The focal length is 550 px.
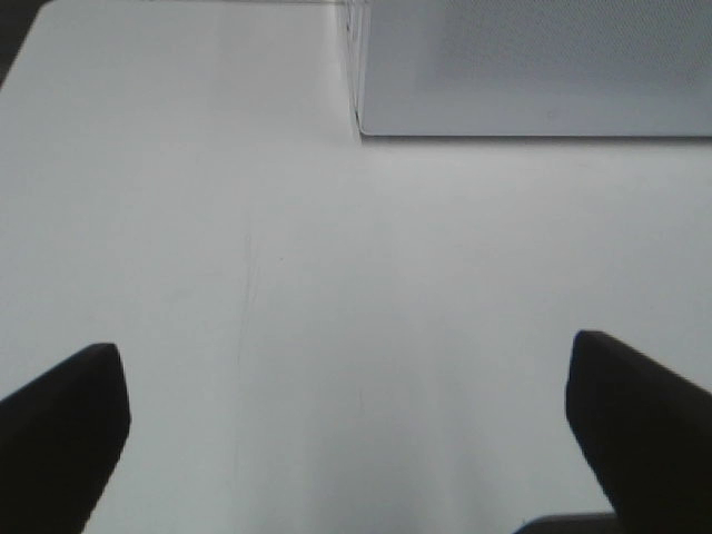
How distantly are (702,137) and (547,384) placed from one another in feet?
1.030

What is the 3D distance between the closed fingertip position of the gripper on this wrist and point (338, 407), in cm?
25.0

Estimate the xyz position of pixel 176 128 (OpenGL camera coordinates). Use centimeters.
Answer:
(-16.7, 10.7, -51.9)

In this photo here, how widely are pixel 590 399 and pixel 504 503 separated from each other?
24.9 cm

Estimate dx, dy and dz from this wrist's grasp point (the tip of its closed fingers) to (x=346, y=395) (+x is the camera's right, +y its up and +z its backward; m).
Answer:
(-0.005, -0.070, -0.244)

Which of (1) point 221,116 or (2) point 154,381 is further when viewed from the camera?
(1) point 221,116

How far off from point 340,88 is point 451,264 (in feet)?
0.772

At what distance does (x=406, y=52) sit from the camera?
41.8cm

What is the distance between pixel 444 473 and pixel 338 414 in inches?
2.91

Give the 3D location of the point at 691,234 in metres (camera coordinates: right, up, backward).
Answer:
(0.275, 0.007, -0.452)

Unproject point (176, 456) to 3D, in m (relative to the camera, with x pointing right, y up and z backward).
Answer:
(-0.108, -0.131, -0.338)

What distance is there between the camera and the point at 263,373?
37.2 centimetres

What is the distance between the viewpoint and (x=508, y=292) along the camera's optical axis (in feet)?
1.367

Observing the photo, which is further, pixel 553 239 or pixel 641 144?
pixel 641 144

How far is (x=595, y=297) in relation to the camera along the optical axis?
0.414m

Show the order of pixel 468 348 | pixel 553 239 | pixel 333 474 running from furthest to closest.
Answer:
pixel 553 239
pixel 468 348
pixel 333 474

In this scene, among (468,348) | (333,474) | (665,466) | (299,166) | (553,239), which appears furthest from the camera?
(299,166)

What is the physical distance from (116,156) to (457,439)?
14.71 inches

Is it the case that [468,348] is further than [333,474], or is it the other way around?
[468,348]

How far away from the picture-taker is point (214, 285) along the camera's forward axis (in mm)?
415

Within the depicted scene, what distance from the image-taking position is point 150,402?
35.8 cm

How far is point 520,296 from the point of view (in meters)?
0.415

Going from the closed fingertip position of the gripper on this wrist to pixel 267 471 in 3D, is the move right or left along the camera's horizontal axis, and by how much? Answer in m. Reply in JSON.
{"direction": "left", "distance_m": 0.052}

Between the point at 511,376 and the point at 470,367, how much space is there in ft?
0.091

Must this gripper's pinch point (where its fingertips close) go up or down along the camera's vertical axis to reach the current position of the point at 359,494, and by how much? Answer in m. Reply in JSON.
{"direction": "down", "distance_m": 0.117}

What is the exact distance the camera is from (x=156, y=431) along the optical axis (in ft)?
1.138

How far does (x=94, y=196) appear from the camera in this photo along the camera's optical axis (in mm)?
465
